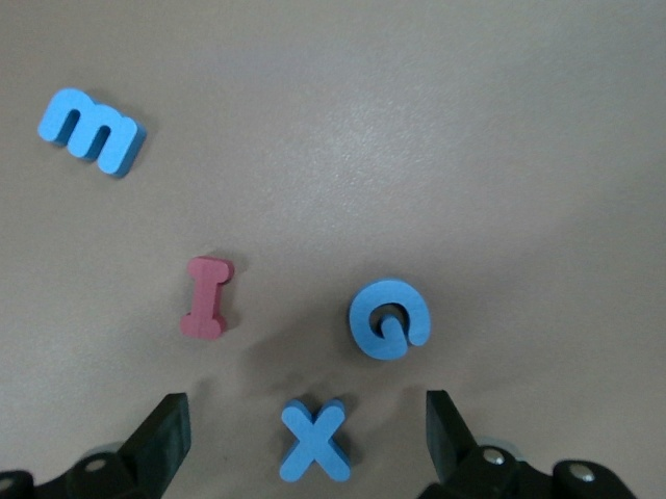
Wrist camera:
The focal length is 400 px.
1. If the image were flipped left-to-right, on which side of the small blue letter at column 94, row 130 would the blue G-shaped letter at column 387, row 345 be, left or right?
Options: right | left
left
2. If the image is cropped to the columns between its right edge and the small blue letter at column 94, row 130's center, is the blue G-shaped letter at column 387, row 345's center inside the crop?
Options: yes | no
yes
